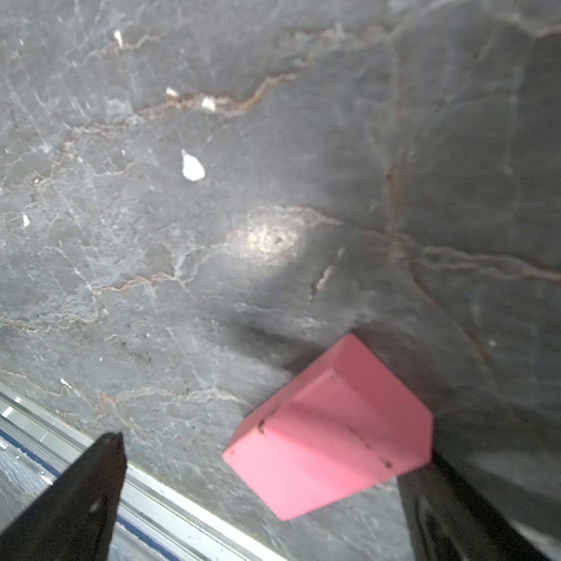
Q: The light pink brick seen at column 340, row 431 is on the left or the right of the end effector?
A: Right.
